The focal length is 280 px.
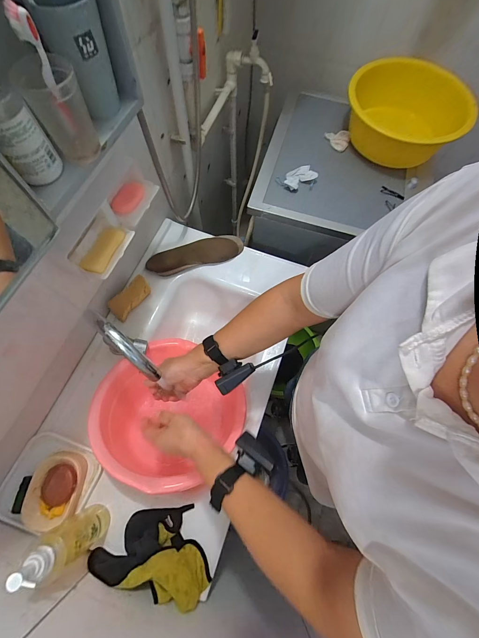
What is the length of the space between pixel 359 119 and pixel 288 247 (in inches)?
15.87

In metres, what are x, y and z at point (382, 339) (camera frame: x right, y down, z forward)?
(0.134, 0.019, 0.254)

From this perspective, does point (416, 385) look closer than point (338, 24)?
Yes

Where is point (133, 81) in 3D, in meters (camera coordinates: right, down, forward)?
(-0.163, -0.368, 0.422)

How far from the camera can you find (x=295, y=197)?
792 mm

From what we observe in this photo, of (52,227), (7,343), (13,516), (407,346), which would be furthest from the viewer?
(13,516)

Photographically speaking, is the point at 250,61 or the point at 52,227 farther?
the point at 250,61

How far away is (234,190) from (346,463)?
1.17m

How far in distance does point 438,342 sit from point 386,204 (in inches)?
29.15

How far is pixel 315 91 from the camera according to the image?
36.57 inches

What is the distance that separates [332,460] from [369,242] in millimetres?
241

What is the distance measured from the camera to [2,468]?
0.56 meters

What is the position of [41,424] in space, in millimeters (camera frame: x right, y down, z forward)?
(-431, 229, 613)

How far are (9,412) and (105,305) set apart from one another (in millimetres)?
290

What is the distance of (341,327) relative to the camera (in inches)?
11.70

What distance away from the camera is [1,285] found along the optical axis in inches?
21.03

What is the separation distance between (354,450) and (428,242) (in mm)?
208

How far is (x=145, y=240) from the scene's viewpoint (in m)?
0.80

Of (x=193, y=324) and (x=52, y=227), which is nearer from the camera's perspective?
(x=52, y=227)

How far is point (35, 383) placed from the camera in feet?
1.86

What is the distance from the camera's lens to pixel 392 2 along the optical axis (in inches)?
27.92

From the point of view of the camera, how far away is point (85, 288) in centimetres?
59.6

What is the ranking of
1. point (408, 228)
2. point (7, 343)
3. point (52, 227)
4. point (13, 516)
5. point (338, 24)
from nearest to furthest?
point (408, 228) → point (52, 227) → point (7, 343) → point (13, 516) → point (338, 24)
